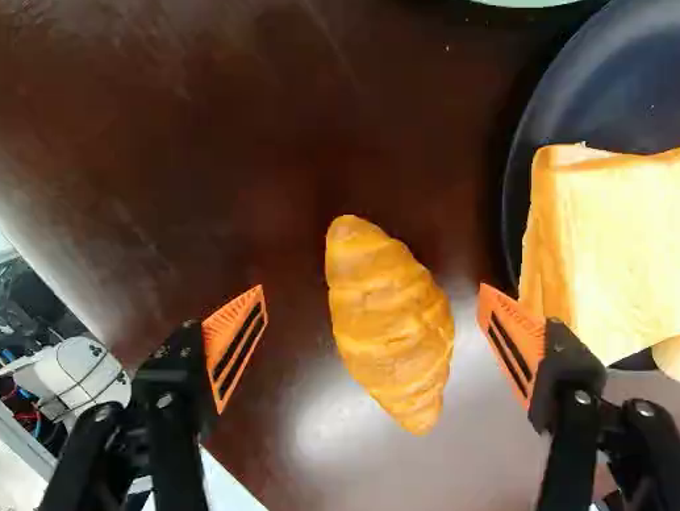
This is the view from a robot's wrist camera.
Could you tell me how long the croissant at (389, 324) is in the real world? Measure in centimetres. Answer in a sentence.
I'd guess 12.0 cm.
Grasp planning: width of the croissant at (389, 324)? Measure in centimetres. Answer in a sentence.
I'd put it at 6.6 cm.
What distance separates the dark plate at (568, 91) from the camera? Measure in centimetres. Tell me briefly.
About 17.7 cm from the camera.
